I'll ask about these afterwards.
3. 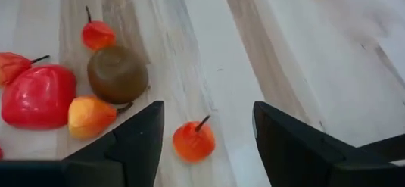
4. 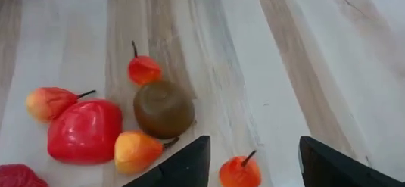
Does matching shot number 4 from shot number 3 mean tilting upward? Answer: yes
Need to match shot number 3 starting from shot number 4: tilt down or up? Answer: down
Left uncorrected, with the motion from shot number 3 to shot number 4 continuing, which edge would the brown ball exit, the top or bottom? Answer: bottom
